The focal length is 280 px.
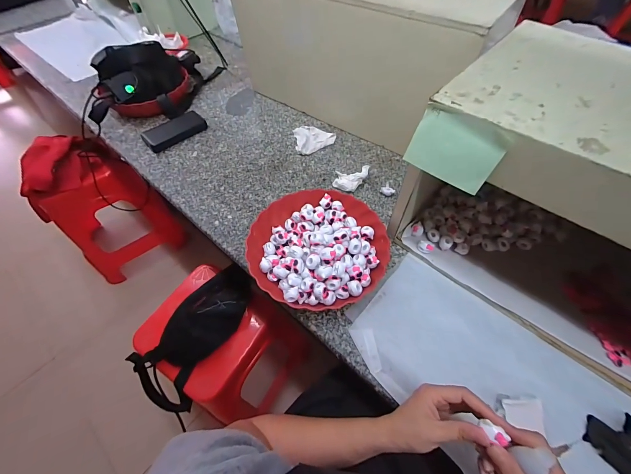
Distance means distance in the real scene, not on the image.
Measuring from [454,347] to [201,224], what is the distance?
20.75 inches

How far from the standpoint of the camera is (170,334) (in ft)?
2.14

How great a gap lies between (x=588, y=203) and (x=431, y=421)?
0.28 m

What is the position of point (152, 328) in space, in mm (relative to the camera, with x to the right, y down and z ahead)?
(-436, 243, 746)

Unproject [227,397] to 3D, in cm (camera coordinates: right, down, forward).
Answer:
(-21.9, 39.9, 69.4)

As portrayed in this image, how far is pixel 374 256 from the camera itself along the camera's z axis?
494mm

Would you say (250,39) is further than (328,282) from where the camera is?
Yes

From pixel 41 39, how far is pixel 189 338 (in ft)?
5.28

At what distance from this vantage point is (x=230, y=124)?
31.46 inches

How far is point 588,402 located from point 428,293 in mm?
252

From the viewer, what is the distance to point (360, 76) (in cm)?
69.9

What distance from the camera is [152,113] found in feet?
2.73

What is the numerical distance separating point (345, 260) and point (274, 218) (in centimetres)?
17.2

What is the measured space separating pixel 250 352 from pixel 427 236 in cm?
51.8

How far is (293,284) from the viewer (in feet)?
1.51

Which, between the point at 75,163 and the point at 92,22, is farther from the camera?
the point at 92,22

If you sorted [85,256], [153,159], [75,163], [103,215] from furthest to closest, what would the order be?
[103,215]
[85,256]
[75,163]
[153,159]

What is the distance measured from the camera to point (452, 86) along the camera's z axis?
332 millimetres

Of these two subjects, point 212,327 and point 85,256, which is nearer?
point 212,327

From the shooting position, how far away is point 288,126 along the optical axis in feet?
2.57

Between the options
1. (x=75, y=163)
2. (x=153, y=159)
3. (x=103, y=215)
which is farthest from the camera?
(x=103, y=215)

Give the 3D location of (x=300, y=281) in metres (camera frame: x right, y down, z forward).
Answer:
(-0.025, 0.074, 0.462)

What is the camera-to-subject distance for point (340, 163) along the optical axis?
69.0 cm
